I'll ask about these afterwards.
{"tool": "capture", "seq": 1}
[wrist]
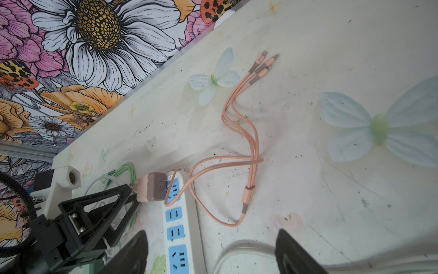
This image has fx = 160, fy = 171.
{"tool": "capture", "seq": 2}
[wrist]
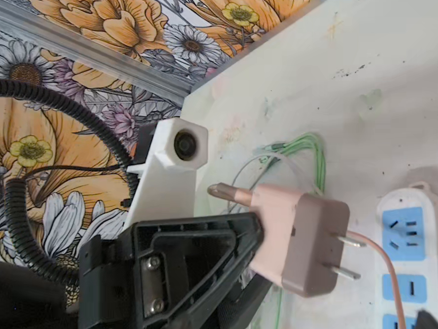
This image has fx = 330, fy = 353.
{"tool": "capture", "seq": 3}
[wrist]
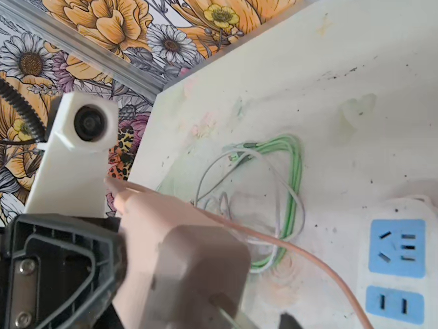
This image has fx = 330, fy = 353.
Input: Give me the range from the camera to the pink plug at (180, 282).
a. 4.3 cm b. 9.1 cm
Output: b
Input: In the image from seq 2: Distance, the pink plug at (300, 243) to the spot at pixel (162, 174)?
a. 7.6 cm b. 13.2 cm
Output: b
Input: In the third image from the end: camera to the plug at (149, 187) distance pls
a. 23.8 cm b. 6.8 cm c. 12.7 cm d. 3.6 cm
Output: a
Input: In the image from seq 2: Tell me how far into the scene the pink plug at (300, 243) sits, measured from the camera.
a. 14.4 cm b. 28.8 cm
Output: a
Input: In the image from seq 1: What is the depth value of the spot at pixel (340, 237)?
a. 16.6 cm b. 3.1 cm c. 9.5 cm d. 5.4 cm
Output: a
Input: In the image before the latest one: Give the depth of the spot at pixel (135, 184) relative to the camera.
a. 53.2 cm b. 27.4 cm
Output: b
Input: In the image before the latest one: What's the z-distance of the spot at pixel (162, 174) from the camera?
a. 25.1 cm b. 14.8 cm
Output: a
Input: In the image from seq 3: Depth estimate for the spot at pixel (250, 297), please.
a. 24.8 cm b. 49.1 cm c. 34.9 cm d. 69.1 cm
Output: c
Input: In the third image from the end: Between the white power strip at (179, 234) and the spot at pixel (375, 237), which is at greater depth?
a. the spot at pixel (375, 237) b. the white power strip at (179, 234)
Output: b
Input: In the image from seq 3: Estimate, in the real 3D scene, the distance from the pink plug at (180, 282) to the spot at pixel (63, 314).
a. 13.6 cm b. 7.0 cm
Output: b
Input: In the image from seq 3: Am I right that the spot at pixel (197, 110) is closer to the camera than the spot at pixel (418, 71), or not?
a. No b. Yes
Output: a
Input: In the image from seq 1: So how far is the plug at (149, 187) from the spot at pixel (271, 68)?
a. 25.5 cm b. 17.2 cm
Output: a
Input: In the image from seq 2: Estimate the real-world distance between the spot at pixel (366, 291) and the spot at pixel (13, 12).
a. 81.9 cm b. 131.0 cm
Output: a
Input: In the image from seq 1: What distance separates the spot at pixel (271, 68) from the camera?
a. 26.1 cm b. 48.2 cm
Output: a
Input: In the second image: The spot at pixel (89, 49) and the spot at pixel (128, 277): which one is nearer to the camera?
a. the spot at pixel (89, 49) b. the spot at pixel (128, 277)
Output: b
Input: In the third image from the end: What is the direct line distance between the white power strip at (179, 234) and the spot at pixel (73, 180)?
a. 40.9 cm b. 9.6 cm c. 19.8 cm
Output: c
